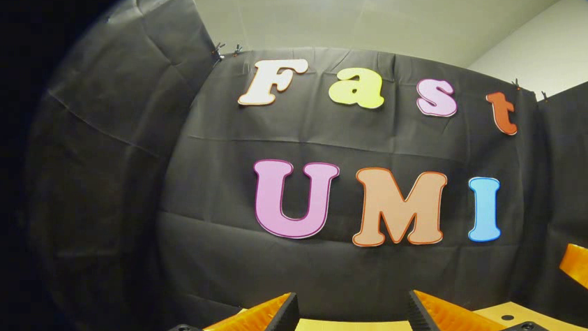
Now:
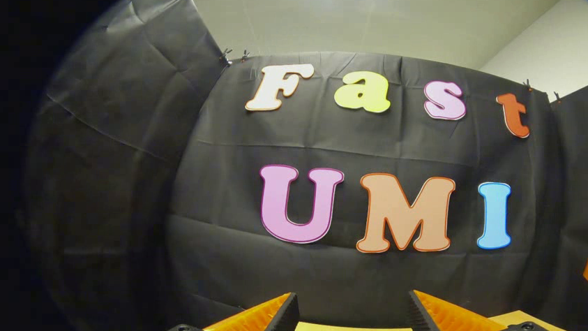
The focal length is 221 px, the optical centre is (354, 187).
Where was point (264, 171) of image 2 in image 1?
[258, 166]
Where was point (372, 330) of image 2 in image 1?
[371, 324]
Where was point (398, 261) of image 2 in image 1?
[393, 254]
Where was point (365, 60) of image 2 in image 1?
[359, 57]
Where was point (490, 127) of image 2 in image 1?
[479, 124]
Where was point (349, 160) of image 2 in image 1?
[343, 155]
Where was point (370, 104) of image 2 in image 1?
[364, 100]
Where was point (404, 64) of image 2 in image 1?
[397, 61]
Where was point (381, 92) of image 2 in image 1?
[375, 88]
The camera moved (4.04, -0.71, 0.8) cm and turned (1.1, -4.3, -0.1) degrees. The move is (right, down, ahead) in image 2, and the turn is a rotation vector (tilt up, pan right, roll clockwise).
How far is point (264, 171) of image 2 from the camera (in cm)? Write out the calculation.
Match in image 1: (258, 166)
Lens distortion: too large to triangulate
Depth by eye ≈ 80.0 cm
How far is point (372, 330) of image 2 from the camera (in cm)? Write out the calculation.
Match in image 1: (371, 324)
Lens distortion: too large to triangulate
Depth by eye ≈ 63.1 cm
